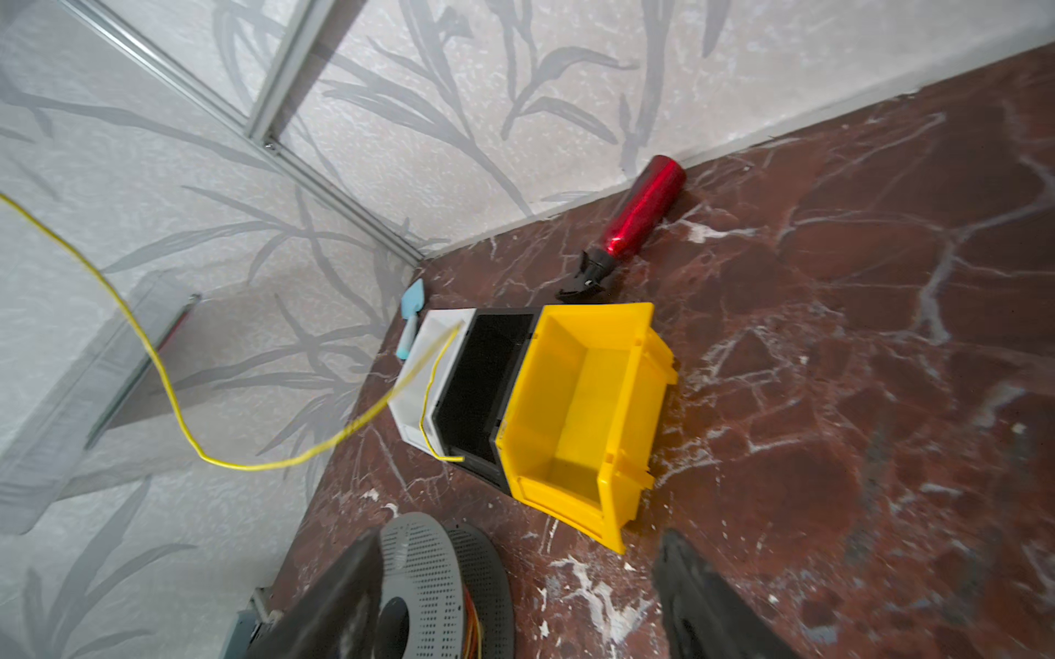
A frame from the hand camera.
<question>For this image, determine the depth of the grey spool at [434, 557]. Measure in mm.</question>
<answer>354mm.</answer>
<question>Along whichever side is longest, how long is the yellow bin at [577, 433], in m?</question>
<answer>0.186m.</answer>
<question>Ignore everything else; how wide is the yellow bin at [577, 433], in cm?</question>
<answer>13.1cm.</answer>
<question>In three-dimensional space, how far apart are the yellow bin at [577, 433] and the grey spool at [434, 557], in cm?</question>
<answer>17.7cm.</answer>
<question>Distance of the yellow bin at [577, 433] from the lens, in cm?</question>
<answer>38.4cm.</answer>
